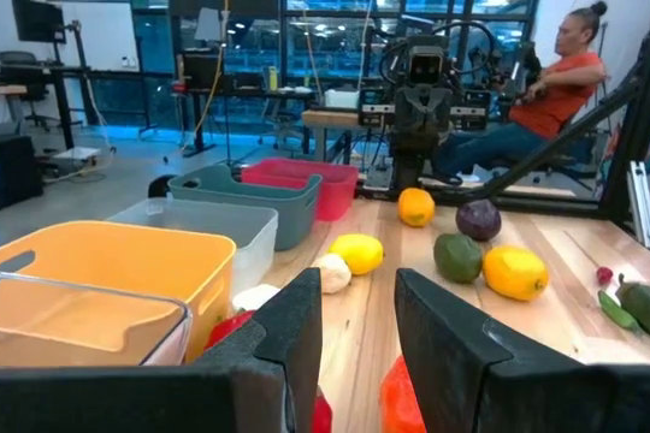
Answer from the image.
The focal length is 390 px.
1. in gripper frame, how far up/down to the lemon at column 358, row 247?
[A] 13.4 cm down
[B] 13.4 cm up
A
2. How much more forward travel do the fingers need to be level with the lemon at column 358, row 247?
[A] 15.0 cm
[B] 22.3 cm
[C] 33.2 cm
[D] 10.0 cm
C
